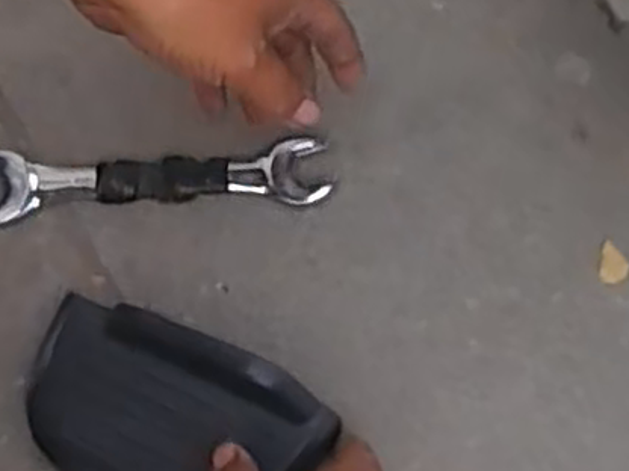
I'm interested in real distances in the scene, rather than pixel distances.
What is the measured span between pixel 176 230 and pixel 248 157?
57mm

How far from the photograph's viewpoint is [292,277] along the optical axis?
0.56 m

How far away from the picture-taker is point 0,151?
0.59 metres

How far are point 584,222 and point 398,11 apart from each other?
0.17 metres

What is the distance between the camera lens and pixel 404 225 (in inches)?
22.34

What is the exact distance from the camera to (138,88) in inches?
23.33

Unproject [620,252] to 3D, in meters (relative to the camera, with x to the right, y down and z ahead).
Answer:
(0.165, 0.009, 0.558)

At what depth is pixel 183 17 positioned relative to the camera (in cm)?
39.8

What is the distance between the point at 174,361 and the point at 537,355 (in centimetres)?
18.6

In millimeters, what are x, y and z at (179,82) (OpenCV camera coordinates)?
(-78, -89, 591)

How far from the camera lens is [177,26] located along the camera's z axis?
399 mm

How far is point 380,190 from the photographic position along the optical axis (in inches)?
22.55

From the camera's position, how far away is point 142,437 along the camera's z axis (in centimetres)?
50.7

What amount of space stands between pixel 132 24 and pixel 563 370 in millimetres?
284

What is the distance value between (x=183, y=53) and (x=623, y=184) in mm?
281

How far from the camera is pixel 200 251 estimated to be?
56.8 cm

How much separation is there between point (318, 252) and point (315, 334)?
44 millimetres

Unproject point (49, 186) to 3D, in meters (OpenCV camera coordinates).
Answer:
(-0.150, -0.028, 0.584)
